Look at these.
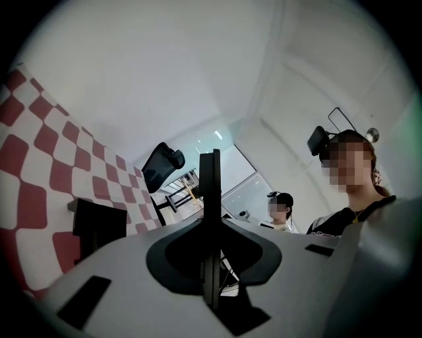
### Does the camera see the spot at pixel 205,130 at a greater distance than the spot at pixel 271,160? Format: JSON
{"answer": false}

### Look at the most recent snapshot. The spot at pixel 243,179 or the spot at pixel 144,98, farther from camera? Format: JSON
{"answer": "spot at pixel 243,179"}

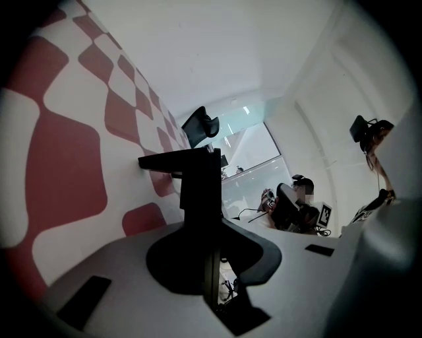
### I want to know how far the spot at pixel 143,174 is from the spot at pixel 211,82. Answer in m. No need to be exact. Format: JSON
{"answer_m": 1.2}

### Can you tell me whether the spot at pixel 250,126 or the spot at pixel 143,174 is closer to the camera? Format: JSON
{"answer": "spot at pixel 143,174"}

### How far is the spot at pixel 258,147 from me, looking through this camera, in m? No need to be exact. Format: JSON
{"answer_m": 2.5}

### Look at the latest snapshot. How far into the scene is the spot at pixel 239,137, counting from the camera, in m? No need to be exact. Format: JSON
{"answer_m": 2.6}

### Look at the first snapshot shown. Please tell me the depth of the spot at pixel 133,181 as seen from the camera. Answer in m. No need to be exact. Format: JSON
{"answer_m": 0.4}

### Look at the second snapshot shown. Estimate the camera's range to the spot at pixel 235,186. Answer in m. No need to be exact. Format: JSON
{"answer_m": 2.4}

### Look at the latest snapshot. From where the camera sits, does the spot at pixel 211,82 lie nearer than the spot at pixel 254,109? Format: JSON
{"answer": true}

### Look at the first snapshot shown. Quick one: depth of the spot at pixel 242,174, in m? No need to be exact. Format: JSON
{"answer_m": 2.6}

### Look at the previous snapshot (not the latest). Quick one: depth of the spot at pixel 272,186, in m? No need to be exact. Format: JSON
{"answer_m": 2.3}

